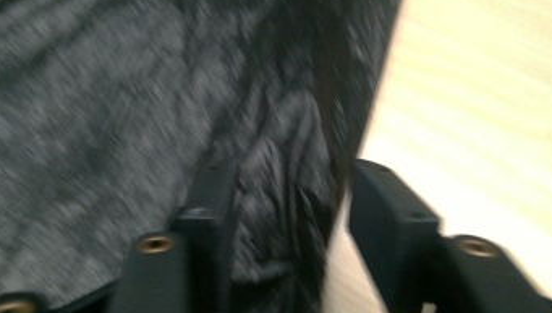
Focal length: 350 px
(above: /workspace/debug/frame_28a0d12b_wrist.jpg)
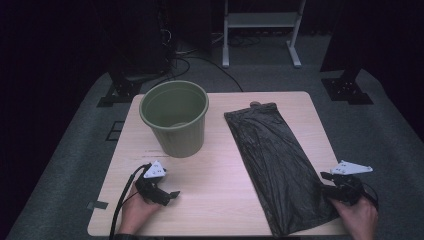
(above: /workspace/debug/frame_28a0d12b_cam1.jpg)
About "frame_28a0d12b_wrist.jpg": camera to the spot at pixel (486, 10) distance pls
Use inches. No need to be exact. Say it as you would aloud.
eight inches
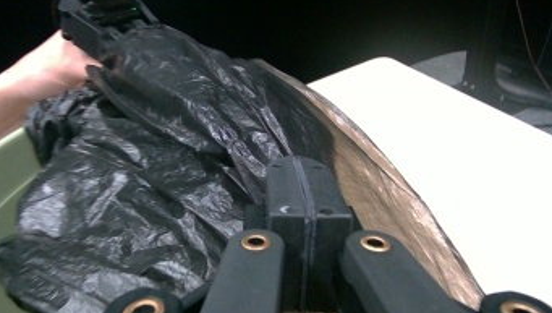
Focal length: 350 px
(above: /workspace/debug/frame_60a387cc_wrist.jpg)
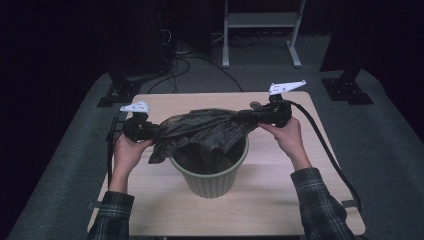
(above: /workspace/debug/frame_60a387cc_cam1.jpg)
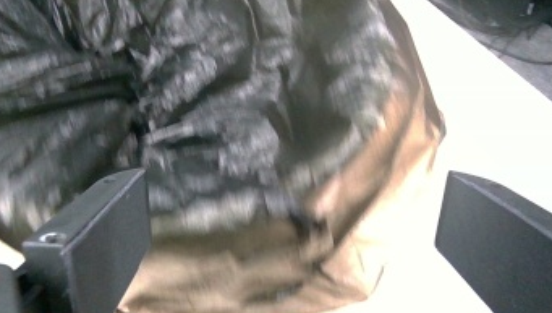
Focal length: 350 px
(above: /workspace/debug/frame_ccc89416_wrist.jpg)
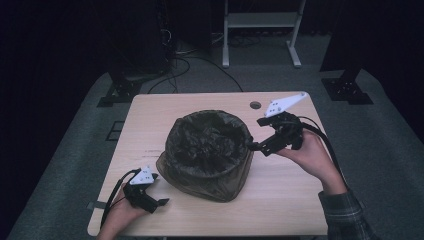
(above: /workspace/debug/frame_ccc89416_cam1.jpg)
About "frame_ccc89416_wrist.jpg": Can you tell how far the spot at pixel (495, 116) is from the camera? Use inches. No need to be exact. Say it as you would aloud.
sixteen inches
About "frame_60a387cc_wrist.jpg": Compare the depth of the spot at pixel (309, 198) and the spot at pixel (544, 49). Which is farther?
the spot at pixel (544, 49)
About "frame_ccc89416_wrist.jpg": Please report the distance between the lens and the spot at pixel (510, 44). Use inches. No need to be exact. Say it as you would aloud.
sixty-one inches
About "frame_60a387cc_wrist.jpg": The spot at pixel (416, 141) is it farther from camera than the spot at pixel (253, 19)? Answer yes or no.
no
